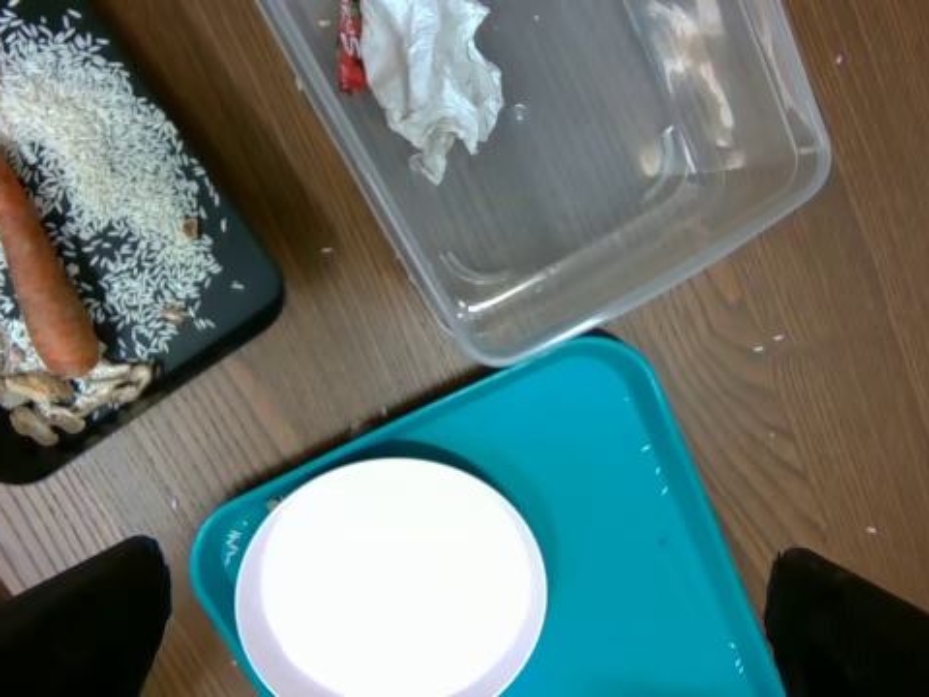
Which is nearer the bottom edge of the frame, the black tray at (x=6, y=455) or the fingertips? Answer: the fingertips
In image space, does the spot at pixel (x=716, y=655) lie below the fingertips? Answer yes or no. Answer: yes
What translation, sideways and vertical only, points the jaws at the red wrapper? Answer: left by 60 millimeters, up by 54 millimeters
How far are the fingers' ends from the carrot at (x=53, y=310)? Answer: 305 millimeters
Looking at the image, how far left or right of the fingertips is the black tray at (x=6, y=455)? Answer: left by 251 millimeters
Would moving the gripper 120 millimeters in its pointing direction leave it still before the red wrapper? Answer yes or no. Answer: yes
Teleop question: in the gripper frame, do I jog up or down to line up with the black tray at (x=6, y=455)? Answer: down
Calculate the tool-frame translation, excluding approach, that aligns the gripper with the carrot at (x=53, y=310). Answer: left by 209 millimeters, down by 47 millimeters
